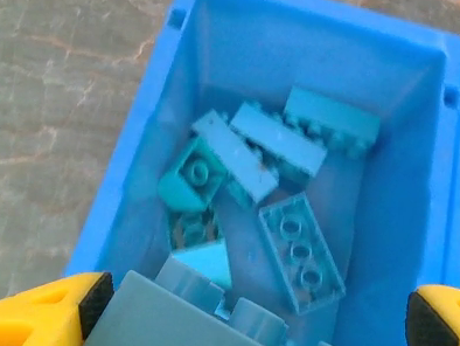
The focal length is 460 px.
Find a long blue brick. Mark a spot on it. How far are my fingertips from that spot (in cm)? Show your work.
Where the fingertips would meet: pixel (267, 303), depth: about 9.4 cm
Long blue brick: pixel (242, 164), depth: about 28.4 cm
Ahead = object depth - fingertip depth = 28.4 - 9.4 = 19.0 cm
Right of the fingertips: about -1.3 cm
Down from the fingertips: about -1.6 cm
Straight-line distance = sqrt(ahead^2 + right^2 + down^2) = sqrt(19.0^2 + (-1.3)^2 + (-1.6)^2) = 19.1 cm
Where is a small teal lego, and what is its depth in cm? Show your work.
Position in the image: (299, 249)
Edge pixels: (280, 201), (322, 305)
Span in the image = sqrt((322 - 280)^2 + (305 - 201)^2) = 112 px
True span: about 6.7 cm
Distance = focal length * true span / span in the image = 460 * 6.7 / 112 = 27.5 cm
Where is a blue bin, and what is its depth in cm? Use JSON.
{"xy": [242, 37], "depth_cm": 27.0}
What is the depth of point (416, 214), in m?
0.217
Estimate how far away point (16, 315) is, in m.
0.073
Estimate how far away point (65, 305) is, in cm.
7.6
